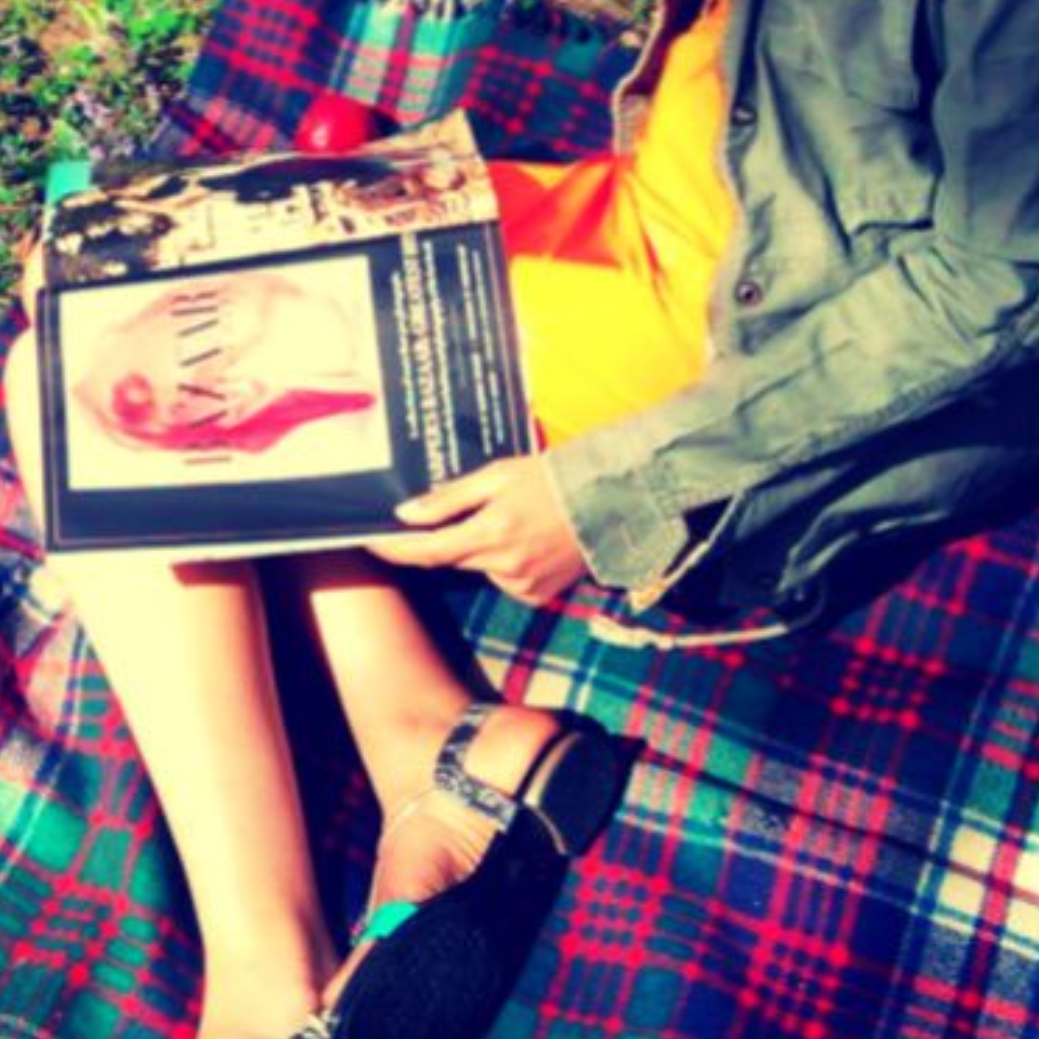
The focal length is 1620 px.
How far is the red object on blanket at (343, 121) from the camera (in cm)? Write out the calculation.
Endpoints: (296, 127), (393, 127)
True span ≈ 20.8 cm
Apparent span = 393 - 296 = 97 px
Depth = focal length × true span / apparent span = 1620 × 20.8 / 97 = 347.4 cm
